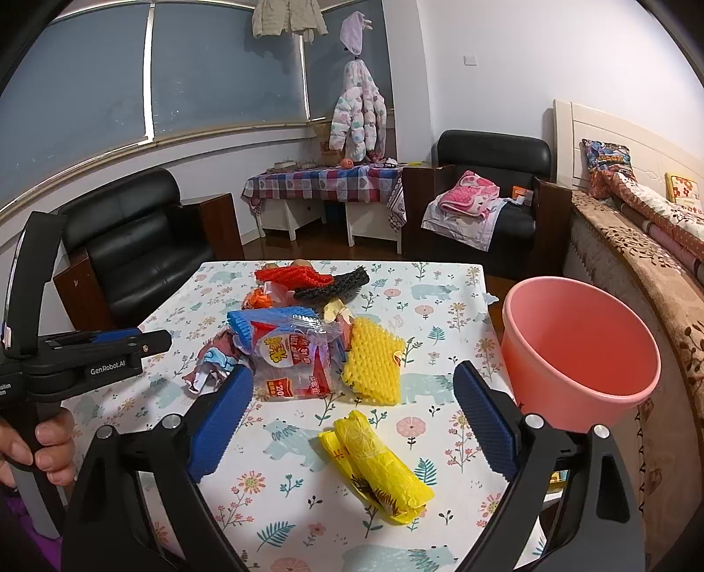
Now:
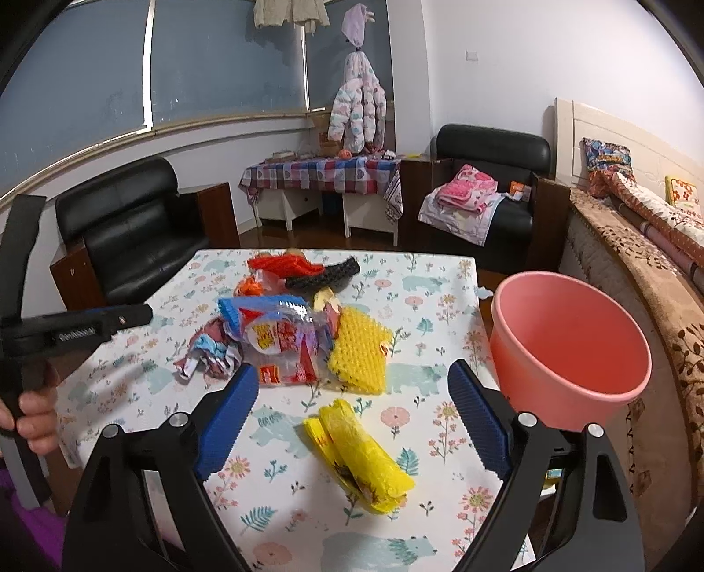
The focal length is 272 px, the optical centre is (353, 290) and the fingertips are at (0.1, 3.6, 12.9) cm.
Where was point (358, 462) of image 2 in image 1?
[376, 474]
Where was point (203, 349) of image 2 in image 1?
[213, 362]
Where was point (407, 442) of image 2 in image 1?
[424, 452]
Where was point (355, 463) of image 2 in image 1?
[373, 475]
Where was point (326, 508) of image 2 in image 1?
[344, 521]
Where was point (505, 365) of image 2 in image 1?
[517, 371]
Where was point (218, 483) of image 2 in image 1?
[232, 499]
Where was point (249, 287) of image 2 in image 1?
[258, 299]
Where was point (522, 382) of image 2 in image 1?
[534, 387]
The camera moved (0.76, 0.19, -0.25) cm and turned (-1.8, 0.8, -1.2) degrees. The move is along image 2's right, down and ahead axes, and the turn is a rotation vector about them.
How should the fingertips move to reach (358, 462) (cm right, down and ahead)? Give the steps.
In image 1: (376, 474)
Lens distortion: too large to triangulate
Depth by eye ≈ 14.9 cm
Right of the camera ≈ 0.3 cm
Down from the camera ≈ 11.0 cm
Offset = (right, down, depth) - fingertips = (0.3, 11.0, 14.9) - (0.1, 3.6, 12.9) = (0.2, 7.4, 2.0) cm
Between the fingers? no
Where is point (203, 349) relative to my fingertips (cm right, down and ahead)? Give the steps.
In image 1: (213, 362)
Lens distortion: too large to triangulate
Depth by eye ≈ 21.9 cm
Right of the camera ≈ -13.8 cm
Down from the camera ≈ 5.4 cm
Offset = (right, down, depth) - fingertips = (-13.8, 5.4, 21.9) - (0.1, 3.6, 12.9) = (-13.9, 1.8, 9.0) cm
Between the fingers? no
